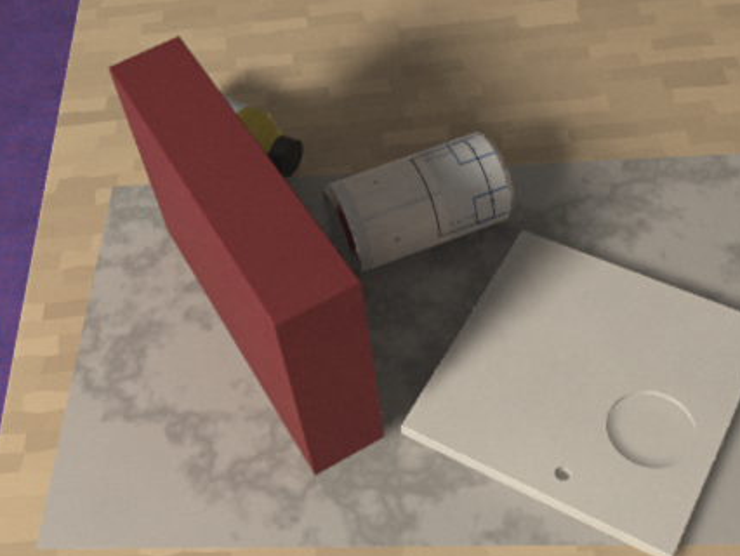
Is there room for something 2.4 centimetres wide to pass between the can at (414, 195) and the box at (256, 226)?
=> Yes
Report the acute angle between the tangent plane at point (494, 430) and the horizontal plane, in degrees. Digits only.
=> 0
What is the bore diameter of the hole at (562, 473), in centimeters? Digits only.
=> 0.9
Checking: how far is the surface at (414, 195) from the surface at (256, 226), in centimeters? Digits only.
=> 17.5
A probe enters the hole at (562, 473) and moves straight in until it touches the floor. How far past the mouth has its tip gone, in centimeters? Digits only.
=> 0.6
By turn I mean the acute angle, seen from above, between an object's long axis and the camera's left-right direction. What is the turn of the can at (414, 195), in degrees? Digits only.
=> 21
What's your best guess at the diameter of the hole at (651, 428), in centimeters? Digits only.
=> 5.3
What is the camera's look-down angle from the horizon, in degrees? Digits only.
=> 54
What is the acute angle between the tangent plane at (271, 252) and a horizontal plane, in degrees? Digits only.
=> 0
